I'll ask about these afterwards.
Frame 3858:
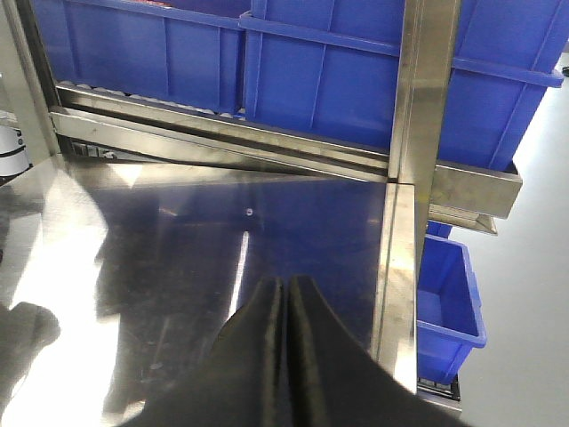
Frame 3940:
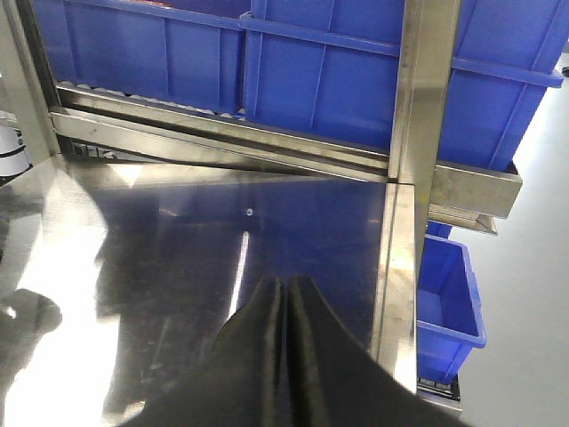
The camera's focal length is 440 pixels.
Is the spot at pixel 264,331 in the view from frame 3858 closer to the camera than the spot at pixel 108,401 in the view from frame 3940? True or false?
True.
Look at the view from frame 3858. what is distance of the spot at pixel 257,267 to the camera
48.9 centimetres.
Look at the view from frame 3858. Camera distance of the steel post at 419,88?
57.2 centimetres.
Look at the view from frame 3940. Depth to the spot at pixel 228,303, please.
44.0 centimetres.
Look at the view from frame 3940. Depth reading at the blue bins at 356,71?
67.4 centimetres.
